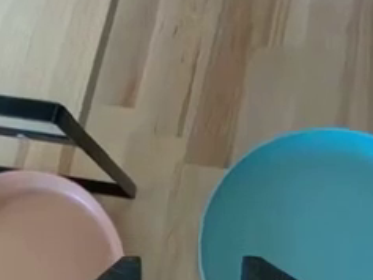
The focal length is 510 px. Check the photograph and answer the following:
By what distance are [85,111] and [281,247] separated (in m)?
0.187

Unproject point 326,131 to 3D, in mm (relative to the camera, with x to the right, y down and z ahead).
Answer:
(107, -6, 402)

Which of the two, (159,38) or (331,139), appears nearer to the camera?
(331,139)

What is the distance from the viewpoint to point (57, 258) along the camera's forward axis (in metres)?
0.407

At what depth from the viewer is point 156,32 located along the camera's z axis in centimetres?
48.2

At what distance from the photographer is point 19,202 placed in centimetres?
42.9

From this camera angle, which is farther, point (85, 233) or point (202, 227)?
point (85, 233)

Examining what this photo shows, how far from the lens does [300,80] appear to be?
0.444 metres

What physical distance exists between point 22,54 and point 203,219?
0.574 ft

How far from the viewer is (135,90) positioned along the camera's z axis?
46.1 cm

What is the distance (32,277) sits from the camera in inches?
15.85

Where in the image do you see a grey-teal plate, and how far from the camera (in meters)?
[336,244], 0.384 meters

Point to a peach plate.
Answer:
(10, 266)

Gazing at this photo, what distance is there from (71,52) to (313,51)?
9.09 inches

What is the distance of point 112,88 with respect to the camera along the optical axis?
18.27 inches

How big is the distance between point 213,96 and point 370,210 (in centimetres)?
15.8

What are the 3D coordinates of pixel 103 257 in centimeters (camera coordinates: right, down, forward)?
(-6.8, 9.5, 40.2)

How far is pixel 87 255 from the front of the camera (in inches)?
15.91

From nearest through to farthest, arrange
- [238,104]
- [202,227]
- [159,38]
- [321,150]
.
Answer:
1. [202,227]
2. [321,150]
3. [238,104]
4. [159,38]
